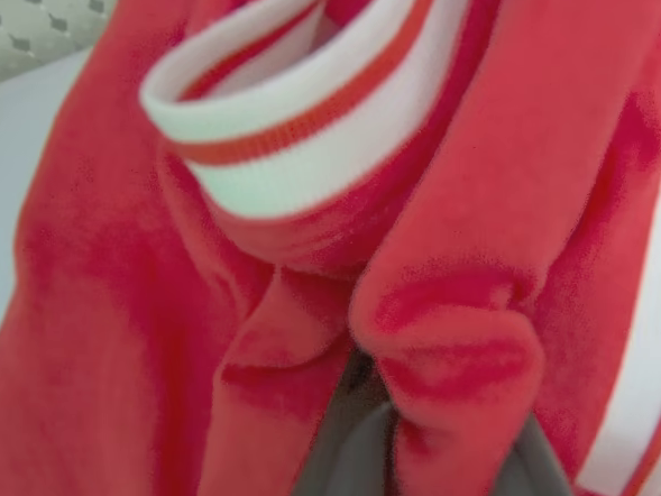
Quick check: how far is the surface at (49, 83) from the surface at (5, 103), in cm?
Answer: 1.3 centimeters
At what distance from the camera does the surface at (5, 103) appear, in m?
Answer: 0.167 meters
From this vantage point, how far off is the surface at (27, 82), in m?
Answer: 0.169 meters
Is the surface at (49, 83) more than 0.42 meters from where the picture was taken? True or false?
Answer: False
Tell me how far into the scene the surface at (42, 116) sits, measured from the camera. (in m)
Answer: 0.168 meters
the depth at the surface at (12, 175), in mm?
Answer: 163 millimeters
